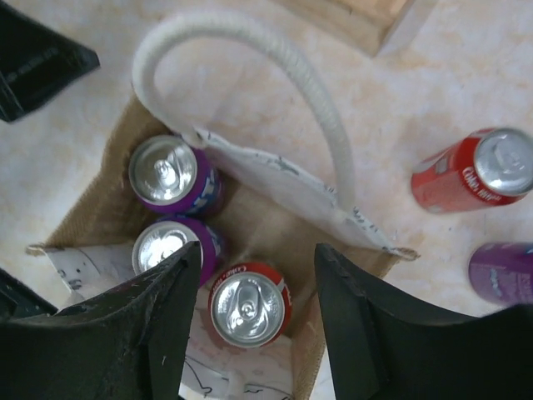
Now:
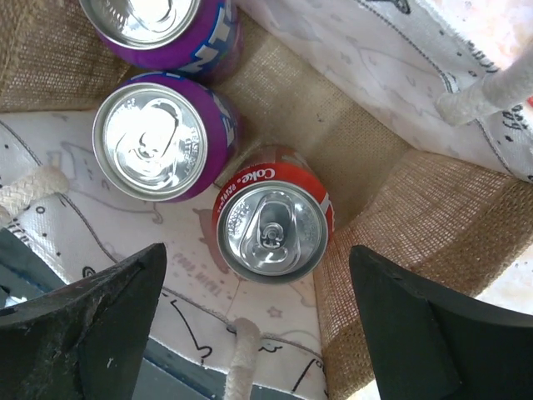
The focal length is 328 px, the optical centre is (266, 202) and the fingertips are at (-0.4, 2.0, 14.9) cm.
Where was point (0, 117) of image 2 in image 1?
[81, 248]
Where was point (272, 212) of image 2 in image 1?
[246, 293]
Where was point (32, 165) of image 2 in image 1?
[97, 273]
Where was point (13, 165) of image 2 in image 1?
[88, 273]
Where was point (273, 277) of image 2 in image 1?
[252, 341]
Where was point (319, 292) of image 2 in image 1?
[293, 361]
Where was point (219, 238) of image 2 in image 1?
[213, 316]
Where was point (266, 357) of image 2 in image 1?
[250, 395]
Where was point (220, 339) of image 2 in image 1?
[217, 383]
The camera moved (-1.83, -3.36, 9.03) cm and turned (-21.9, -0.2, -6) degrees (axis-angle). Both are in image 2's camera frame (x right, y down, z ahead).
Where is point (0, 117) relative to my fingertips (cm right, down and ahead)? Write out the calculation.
Same point in image 1: (81, 248)
Lens distortion: small
With the camera's turn undone = (81, 248) rotated by (21.9, 0.2, 6) degrees = (80, 100)
Shift in x = 80 - 0 = 80 px
Pixels from centre = 80 - 266 = -186 px
Depth = (focal length * move right - pixels from centre * move ahead) / shift = (328 * (-1.83) - (-186) * 9.03) / 80 = (-600.24 - (-1679.58)) / 80 = 1079.34 / 80 = 13.5 cm
Right of the camera ~ -11.1 cm
Down from the camera ~ -3.5 cm
Offset = (right, down, depth) - fingertips = (-11.1, -3.5, 13.5) - (-0.4, 2.0, 14.9) = (-10.7, -5.5, -1.4) cm
If I closed now, would that point be between the fingertips? no
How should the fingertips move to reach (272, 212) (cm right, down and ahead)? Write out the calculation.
Same point in image 1: (246, 293)
Lens distortion: small
With the camera's turn undone = (246, 293) rotated by (21.9, 0.2, 6) degrees = (245, 163)
Shift in y = 163 - 212 = -49 px
Pixels from centre = 163 - 202 = -39 px
Depth = (focal length * move down - pixels from centre * move ahead) / shift = (328 * (-3.36) - (-39) * 9.03) / (-49) = (-1102.08 - (-352.17)) / (-49) = -749.91 / (-49) = 15.3 cm
Right of the camera = (x - centre x) * depth / focal length = (272 - 266) * 15.3 / 328 = 0.3 cm
Down from the camera = (y - centre y) * depth / focal length = (212 - 202) * 15.3 / 328 = 0.5 cm
Offset = (right, down, depth) - fingertips = (0.3, 0.5, 15.3) - (-0.4, 2.0, 14.9) = (0.7, -1.5, 0.4) cm
If I closed now, would that point be between the fingertips? maybe
